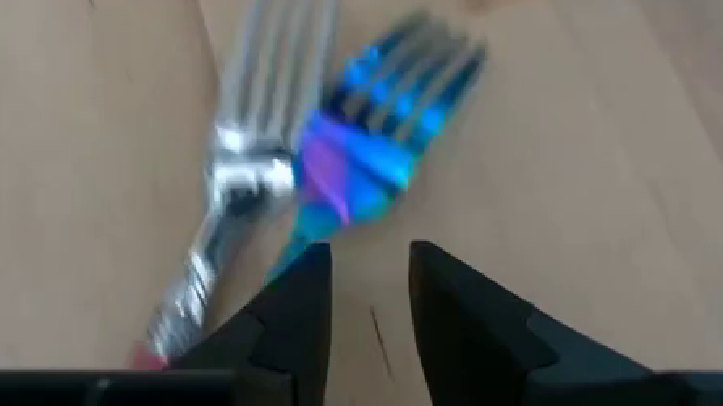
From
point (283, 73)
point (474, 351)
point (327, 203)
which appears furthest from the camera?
point (283, 73)

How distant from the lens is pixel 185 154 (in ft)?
0.425

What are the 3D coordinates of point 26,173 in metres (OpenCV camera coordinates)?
(-0.086, -0.007, 0.128)

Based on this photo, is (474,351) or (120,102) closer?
(474,351)

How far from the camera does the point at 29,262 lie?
4.83 inches

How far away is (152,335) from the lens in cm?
11.5

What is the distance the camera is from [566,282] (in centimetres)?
12.2

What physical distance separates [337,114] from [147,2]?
0.068 meters

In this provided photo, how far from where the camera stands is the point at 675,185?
12.8cm

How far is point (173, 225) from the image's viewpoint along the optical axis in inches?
4.93

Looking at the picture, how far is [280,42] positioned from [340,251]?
0.058 m

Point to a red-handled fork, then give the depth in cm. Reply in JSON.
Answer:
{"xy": [238, 185], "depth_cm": 12.1}

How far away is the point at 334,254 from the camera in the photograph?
0.405 feet

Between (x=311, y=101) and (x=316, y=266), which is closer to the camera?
(x=316, y=266)

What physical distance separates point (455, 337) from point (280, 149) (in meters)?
0.063

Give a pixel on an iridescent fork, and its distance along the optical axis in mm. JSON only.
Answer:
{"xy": [372, 144], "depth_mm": 115}

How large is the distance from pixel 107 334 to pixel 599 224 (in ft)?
0.382

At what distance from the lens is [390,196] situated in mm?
116

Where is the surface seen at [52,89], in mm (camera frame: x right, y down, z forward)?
(-83, -30, 134)
